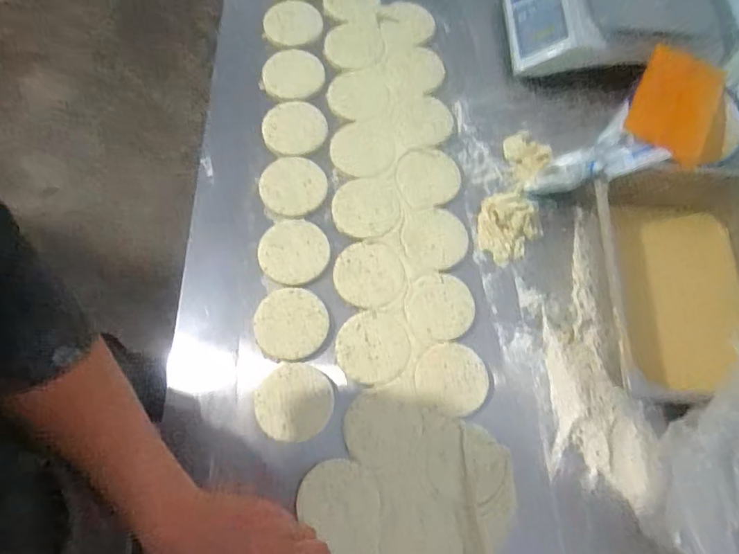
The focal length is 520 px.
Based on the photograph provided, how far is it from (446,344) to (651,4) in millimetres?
788

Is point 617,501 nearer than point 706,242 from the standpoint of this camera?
Yes

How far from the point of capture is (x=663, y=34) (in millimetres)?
1007

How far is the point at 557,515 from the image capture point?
656mm

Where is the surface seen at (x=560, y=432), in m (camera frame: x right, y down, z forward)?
(0.253, 0.206, 0.688)

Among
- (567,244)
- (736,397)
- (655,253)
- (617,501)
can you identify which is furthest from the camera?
(655,253)

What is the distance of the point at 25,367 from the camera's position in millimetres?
357

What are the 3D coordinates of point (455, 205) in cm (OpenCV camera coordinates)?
(13.1, -10.9, 78.6)

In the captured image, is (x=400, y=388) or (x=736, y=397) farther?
(x=400, y=388)

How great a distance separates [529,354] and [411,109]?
16.86 inches

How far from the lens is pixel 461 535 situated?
612 millimetres

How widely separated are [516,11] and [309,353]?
710 mm

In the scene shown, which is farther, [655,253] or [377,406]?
[655,253]

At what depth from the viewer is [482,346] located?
718mm

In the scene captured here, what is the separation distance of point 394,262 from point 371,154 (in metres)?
0.199

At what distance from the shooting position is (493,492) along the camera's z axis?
2.039 ft

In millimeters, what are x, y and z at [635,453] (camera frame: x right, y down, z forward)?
(344, 228, 673)

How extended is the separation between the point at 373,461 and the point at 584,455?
275 mm

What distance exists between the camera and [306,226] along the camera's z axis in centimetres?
75.1

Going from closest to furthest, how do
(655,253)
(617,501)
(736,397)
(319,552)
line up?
(319,552), (736,397), (617,501), (655,253)

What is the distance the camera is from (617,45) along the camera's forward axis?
102.8 centimetres

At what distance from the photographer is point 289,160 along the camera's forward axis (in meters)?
0.788

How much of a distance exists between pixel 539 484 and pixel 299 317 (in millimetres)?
383
